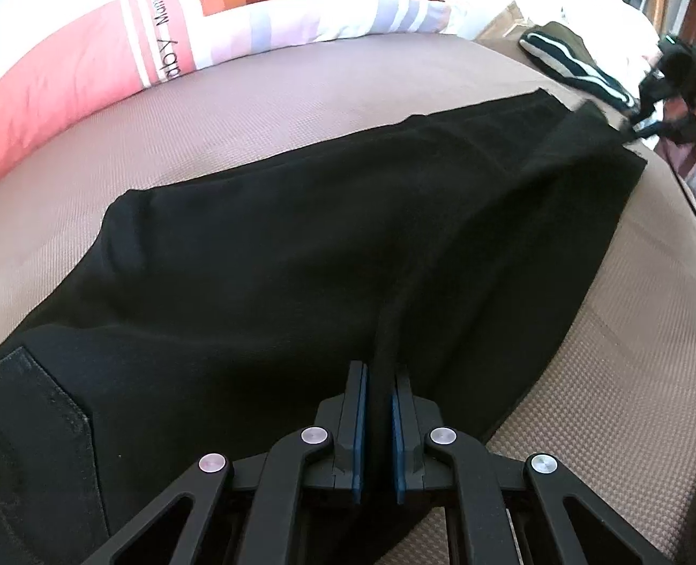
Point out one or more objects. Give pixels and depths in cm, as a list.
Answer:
- tan mattress [268, 89]: 30.8 cm
- dark striped garment [568, 57]: 53.9 cm

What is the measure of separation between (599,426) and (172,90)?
0.51 m

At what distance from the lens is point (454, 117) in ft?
0.88

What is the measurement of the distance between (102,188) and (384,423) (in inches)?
11.02

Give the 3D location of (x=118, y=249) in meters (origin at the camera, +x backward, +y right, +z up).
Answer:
(-0.161, -0.136, 0.020)

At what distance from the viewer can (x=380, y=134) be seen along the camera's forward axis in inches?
9.43

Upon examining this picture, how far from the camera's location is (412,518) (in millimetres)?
102

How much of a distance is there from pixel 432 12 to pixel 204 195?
1.953 ft

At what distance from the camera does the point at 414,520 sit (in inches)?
4.03

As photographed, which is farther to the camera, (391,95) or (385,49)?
(385,49)

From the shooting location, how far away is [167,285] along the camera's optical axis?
0.516 feet

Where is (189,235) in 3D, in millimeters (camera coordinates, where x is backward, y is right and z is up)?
(-175, -92, 27)

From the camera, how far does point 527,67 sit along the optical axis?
0.46 metres

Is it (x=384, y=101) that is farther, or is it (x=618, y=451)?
(x=384, y=101)

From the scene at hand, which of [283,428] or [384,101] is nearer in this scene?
[283,428]

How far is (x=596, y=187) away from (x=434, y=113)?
16.4 centimetres

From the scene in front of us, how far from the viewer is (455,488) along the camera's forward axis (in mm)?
60

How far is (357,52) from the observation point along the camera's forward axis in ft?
1.29
